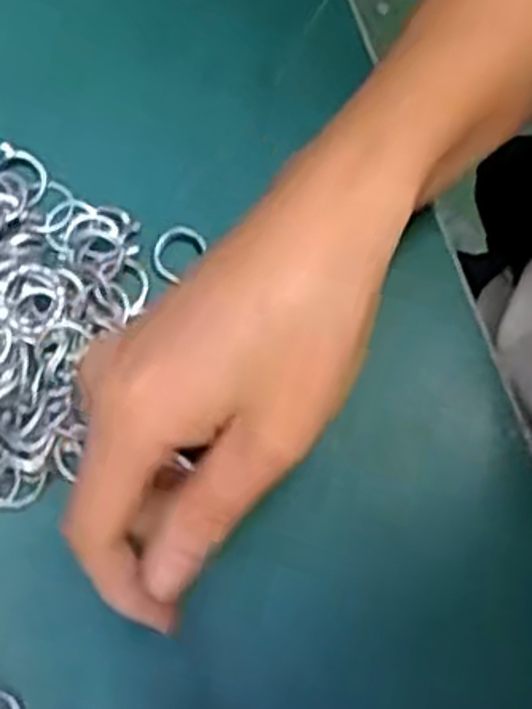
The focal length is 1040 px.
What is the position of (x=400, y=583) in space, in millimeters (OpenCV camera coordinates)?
(42, 72, 355)

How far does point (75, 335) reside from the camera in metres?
0.356

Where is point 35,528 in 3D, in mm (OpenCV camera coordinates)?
(-78, 58, 355)

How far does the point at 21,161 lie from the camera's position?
38.3cm

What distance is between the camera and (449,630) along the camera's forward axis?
35.2cm

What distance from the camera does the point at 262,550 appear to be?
0.357m

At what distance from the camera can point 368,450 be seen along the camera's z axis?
1.202 ft

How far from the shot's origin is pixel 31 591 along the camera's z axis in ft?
1.154

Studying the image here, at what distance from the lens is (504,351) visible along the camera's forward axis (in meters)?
0.433

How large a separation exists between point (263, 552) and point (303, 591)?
0.017 m

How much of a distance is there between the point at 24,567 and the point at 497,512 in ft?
0.516

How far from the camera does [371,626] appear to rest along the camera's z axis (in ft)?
1.153

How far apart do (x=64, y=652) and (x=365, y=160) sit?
0.186 m

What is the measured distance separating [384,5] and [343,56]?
0.912 meters

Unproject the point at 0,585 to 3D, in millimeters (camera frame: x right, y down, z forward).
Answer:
(-88, 75, 351)

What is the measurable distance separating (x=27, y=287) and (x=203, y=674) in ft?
0.455

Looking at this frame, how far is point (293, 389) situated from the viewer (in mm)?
271
